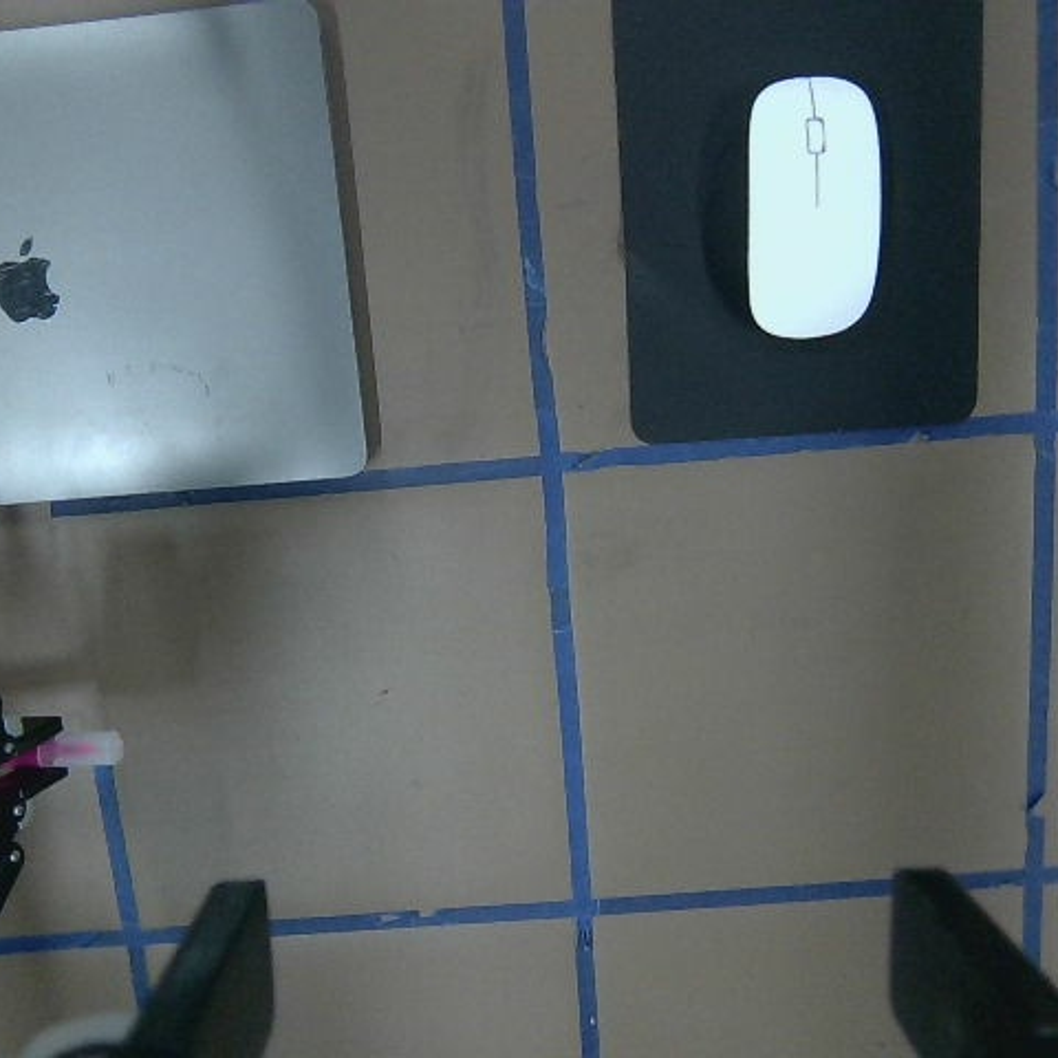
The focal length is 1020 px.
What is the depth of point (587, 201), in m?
0.48
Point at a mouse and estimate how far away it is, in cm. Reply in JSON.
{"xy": [814, 133], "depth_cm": 44.8}
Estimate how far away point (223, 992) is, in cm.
12.1
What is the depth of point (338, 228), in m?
0.47
